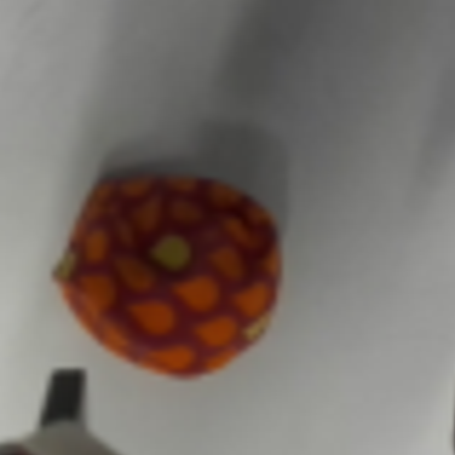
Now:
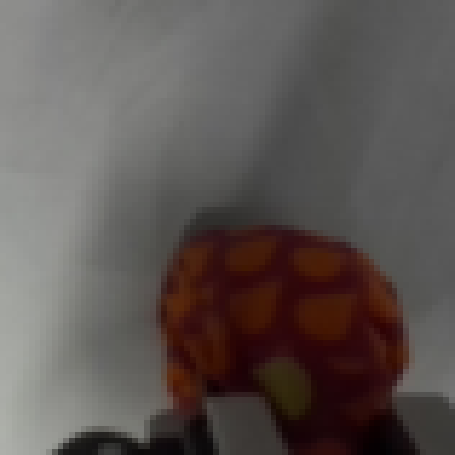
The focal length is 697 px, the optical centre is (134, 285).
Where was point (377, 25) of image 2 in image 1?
[191, 39]
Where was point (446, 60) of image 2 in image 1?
[239, 61]
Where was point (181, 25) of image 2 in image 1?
[59, 44]
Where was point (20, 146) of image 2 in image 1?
out of view
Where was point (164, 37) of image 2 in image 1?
[48, 52]
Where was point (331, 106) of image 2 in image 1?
[165, 95]
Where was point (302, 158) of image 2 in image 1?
[149, 131]
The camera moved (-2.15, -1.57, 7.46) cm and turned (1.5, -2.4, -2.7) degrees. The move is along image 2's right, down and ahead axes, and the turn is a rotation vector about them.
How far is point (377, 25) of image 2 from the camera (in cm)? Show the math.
Same point in image 1: (191, 39)
Lens distortion: small
With the camera's turn undone = (191, 39) rotated by (-1.5, 2.4, 2.7) degrees = (231, 62)
Parallax in x = 231 − 377 = -146 px
Pixels from centre = 231 − 134 = 97 px
Depth = (focal length × move right − pixels from centre × move ahead) / parallax = (697 × (-2.15) − 97 × 7.46) / (-146) = (-1498.55 − 723.62) / (-146) = -2222.17 / (-146) = 15.2 cm
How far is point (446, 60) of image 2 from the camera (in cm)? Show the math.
Same point in image 1: (239, 61)
Lens distortion: small
With the camera's turn undone = (239, 61) rotated by (-1.5, 2.4, 2.7) degrees = (278, 85)
Parallax in x = 278 − 446 = -168 px
Pixels from centre = 278 − 134 = 144 px
Depth = (focal length × move right − pixels from centre × move ahead) / parallax = (697 × (-2.15) − 144 × 7.46) / (-168) = (-1498.55 − 1074.24) / (-168) = -2572.79 / (-168) = 15.3 cm
